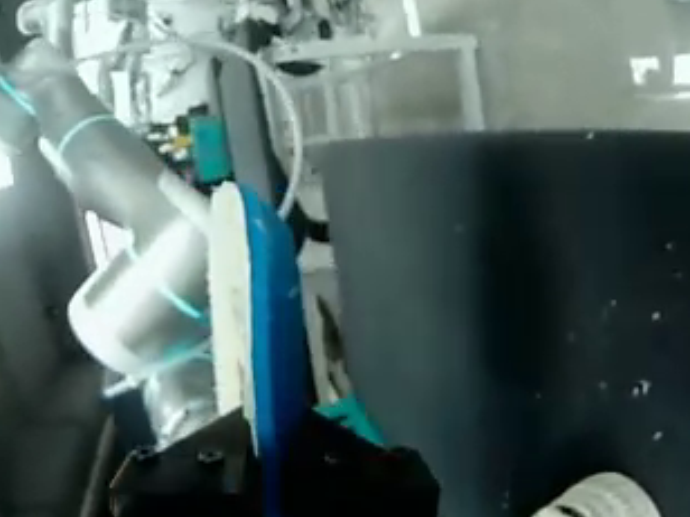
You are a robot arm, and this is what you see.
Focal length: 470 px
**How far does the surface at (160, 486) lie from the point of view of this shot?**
2.9 inches

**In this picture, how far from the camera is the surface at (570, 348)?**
9.5 inches

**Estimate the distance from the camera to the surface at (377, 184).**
19.1 inches

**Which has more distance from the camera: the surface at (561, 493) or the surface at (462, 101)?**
The surface at (462, 101)

